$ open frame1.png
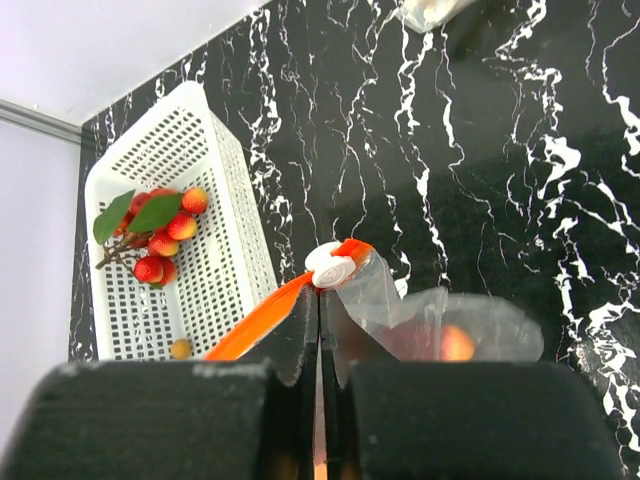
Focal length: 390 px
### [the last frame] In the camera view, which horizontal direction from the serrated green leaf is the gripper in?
right

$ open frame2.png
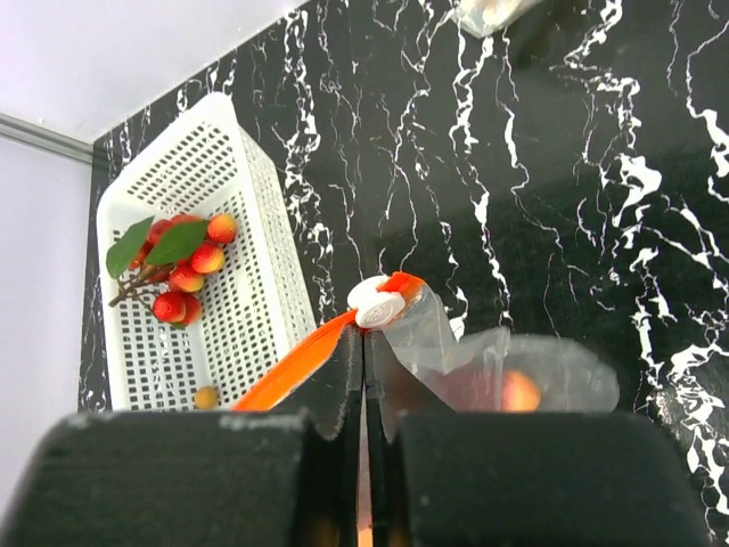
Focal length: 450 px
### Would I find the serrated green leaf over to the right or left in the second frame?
left

